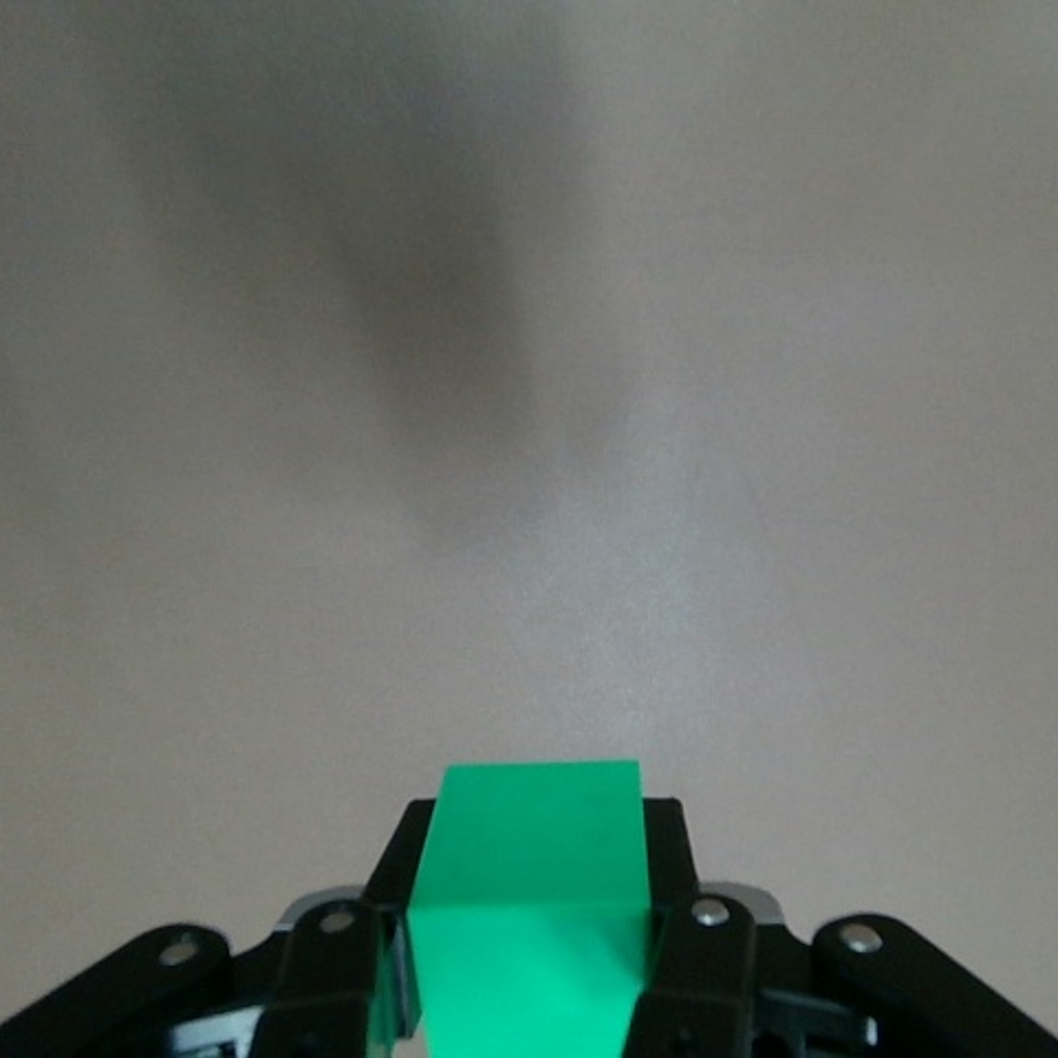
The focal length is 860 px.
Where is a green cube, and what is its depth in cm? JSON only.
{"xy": [536, 909], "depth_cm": 11.7}
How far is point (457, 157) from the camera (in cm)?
28.1
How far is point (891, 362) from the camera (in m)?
0.312
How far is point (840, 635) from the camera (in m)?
0.340
